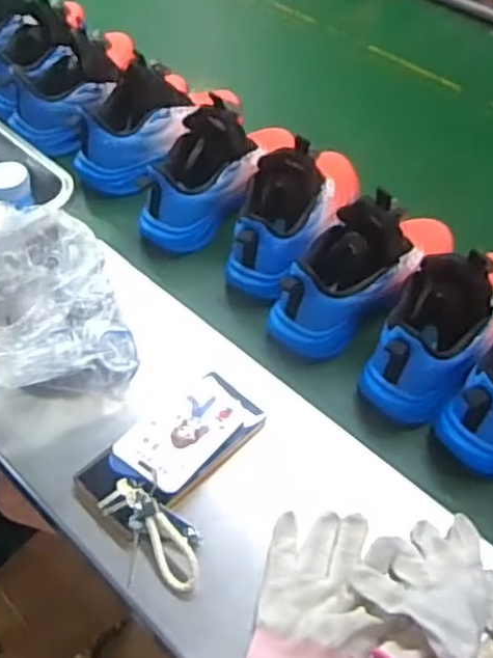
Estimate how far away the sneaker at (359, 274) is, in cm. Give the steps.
Edges: (288, 351), (434, 218)
Actual size across the line of sight ≈ 19.9 cm
Apparent size = √((434 − 288)² + (351 − 218)²) = 197 px
Focal length ≈ 700 px
Depth = focal length × actual size / apparent size = 700 × 19.9 / 197 = 70.7 cm
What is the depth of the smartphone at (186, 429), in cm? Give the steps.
Edges: (122, 476), (230, 385)
Actual size across the line of sight ≈ 12.2 cm
Apparent size = √((230 − 122)² + (476 − 385)²) = 141 px
Depth = focal length × actual size / apparent size = 700 × 12.2 / 141 = 60.6 cm
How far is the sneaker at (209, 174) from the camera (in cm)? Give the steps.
Edges: (239, 117), (151, 246)
Actual size across the line of sight ≈ 17.7 cm
Apparent size = √((239 − 151)² + (246 − 117)²) = 156 px
Depth = focal length × actual size / apparent size = 700 × 17.7 / 156 = 79.4 cm
